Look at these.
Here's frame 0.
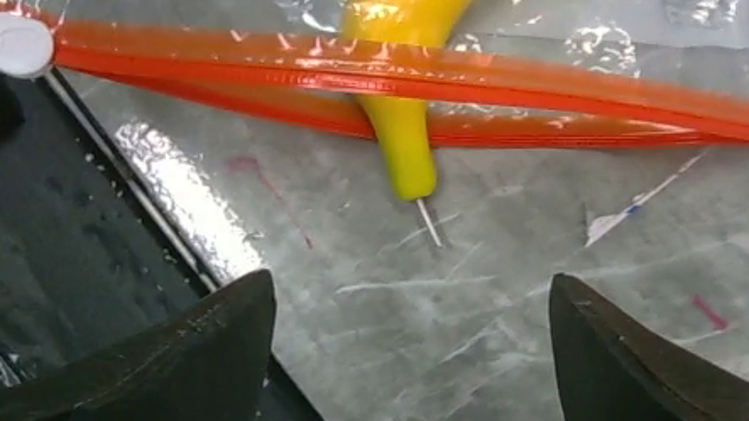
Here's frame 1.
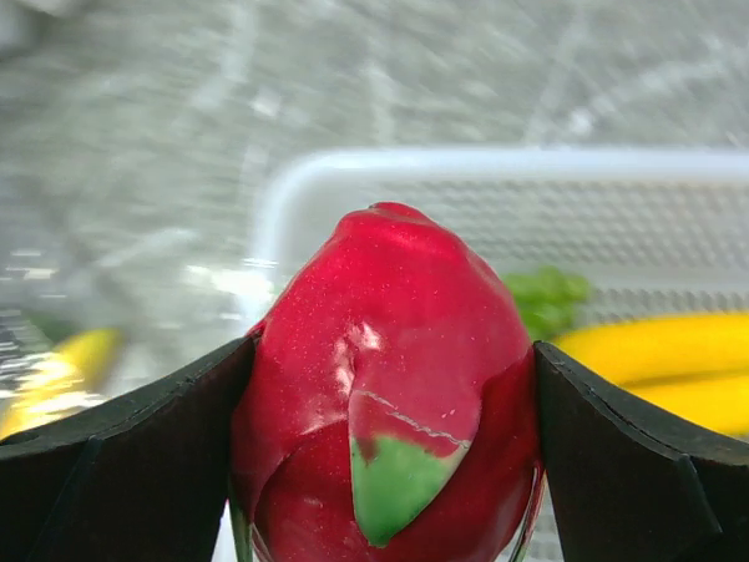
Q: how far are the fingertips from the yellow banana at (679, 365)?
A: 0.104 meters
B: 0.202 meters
B

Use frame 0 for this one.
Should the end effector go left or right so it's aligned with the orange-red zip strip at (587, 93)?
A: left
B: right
B

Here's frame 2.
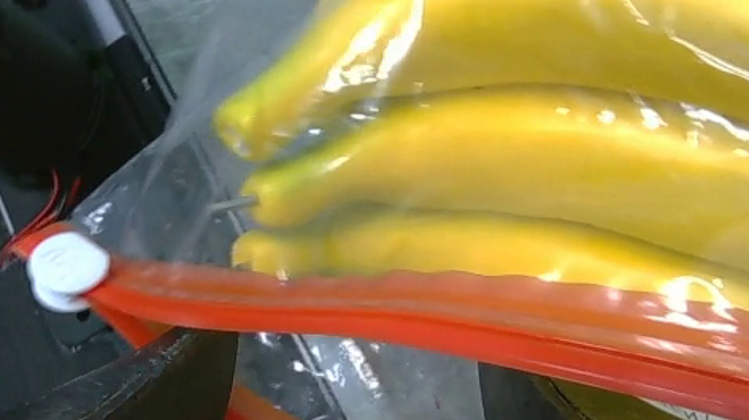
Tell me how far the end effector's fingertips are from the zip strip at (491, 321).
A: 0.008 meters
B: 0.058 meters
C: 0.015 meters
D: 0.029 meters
B

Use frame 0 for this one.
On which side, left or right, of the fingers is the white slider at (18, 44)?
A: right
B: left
B

